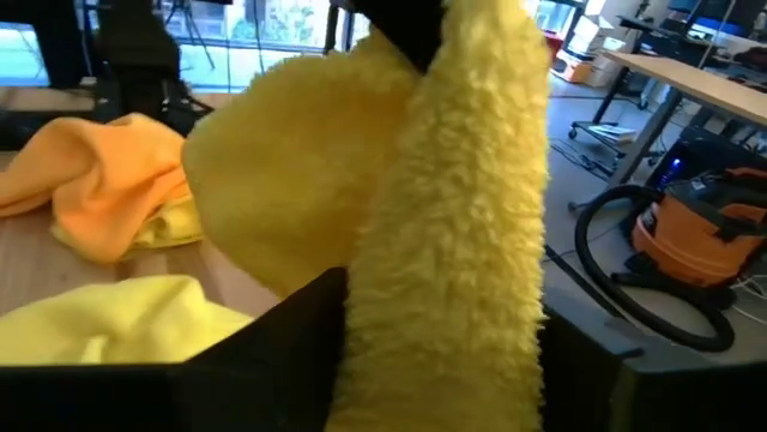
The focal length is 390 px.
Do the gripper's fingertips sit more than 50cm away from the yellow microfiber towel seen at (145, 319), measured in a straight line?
Nope.
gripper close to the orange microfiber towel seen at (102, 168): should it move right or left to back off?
Right.
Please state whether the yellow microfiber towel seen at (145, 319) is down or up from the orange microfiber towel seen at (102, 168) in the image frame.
Down.
